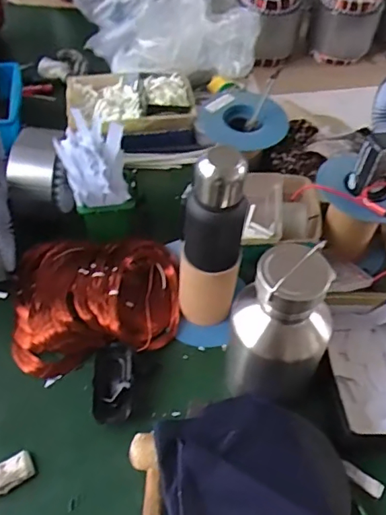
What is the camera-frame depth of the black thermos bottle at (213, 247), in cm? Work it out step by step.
Edges: (226, 146), (199, 326)
True span parallel to the image plane ≈ 24.0 cm
Span in the image = √((226 − 199)² + (326 − 146)²) = 182 px
Focal length ≈ 510 px
Depth = focal length × true span / span in the image = 510 × 24.0 / 182 = 67.3 cm
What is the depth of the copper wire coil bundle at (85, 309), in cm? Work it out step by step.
Edges: (13, 311), (181, 311)
True span parallel to the image plane ≈ 25.8 cm
Span in the image = 181 − 13 = 168 px
Depth = focal length × true span / span in the image = 510 × 25.8 / 168 = 78.3 cm
